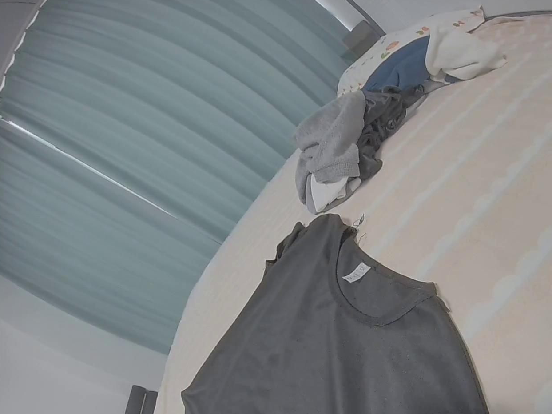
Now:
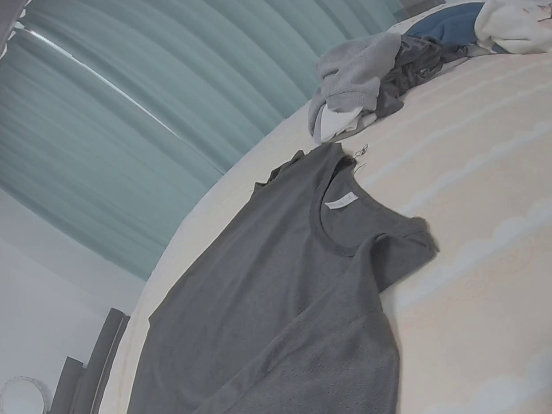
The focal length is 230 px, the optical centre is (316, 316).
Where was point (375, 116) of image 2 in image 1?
[359, 180]
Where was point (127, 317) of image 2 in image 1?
[151, 393]
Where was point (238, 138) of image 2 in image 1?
[228, 207]
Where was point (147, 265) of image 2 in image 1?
[164, 339]
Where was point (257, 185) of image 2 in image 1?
[268, 263]
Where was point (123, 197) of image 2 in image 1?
[128, 277]
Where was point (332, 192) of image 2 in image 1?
[344, 263]
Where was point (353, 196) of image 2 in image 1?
[366, 266]
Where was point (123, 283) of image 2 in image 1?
[140, 359]
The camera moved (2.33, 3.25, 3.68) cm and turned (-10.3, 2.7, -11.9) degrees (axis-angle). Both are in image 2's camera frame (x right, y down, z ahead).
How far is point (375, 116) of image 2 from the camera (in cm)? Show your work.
In image 1: (359, 180)
Lens distortion: too large to triangulate
Depth: about 28.7 cm
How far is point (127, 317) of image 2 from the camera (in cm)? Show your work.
In image 1: (151, 393)
Lens distortion: too large to triangulate
Depth: about 195.1 cm
